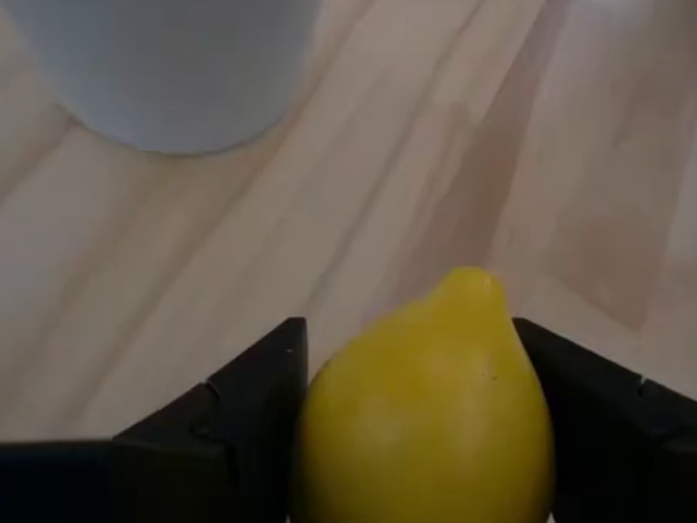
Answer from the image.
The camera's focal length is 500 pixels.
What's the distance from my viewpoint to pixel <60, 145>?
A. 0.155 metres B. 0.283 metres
A.
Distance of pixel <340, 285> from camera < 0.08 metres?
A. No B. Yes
A.
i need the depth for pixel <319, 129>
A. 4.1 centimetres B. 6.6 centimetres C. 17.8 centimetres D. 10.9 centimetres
C.
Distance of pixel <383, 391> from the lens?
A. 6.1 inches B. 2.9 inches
B.
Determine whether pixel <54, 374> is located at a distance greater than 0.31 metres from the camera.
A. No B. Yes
A.
